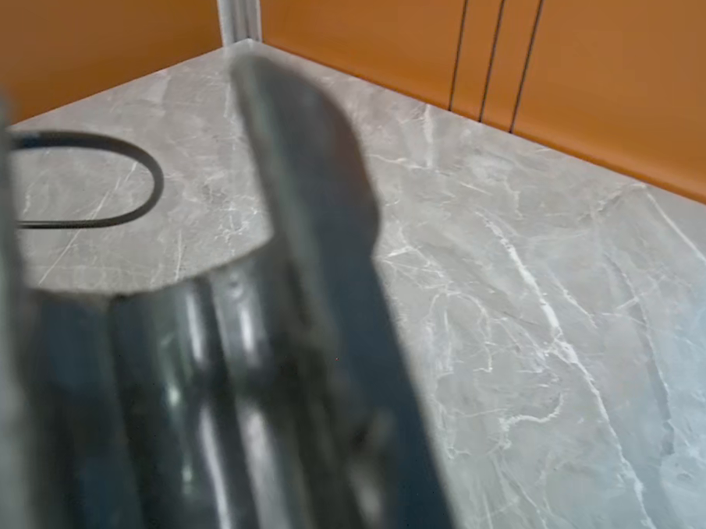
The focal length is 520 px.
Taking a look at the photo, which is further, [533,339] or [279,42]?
[279,42]

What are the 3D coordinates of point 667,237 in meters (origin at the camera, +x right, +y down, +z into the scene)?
(0.219, -0.015, 0.410)

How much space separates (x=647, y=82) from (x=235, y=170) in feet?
1.127

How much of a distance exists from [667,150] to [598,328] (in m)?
0.219

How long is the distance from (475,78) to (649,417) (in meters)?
0.377

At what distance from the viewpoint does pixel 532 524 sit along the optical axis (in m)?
0.242

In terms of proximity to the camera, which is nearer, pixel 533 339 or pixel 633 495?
pixel 633 495

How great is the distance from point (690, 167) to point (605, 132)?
0.070 meters

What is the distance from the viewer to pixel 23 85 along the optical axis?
0.575 metres

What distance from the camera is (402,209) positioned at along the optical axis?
1.405 ft

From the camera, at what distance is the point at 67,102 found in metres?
0.621

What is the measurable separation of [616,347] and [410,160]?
0.758ft

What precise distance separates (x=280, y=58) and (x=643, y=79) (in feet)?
1.326

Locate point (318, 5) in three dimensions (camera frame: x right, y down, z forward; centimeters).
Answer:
(-4.8, -29.2, 66.9)

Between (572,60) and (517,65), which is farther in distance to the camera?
(517,65)

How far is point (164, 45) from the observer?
27.21 inches

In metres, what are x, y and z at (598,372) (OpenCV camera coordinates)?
(0.135, 0.058, 0.312)

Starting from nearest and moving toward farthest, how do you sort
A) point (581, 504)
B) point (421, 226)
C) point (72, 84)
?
1. point (581, 504)
2. point (421, 226)
3. point (72, 84)

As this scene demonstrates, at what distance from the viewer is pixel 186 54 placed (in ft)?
2.370

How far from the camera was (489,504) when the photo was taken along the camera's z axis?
24.8cm

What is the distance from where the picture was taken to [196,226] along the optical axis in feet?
1.332

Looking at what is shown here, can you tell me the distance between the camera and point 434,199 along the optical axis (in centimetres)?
44.2

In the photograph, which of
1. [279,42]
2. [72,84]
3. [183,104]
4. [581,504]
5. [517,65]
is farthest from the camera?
[279,42]
